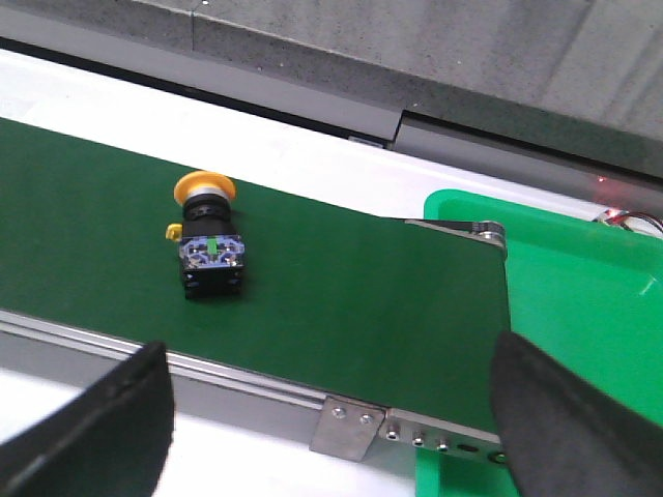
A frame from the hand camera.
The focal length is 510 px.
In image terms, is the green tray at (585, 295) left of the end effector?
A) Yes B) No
B
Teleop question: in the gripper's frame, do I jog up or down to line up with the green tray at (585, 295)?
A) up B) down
B
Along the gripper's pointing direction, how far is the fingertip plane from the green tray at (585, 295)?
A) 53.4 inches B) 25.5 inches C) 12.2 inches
C
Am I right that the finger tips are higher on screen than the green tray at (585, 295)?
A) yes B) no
B
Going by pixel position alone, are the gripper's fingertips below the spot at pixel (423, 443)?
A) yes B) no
B
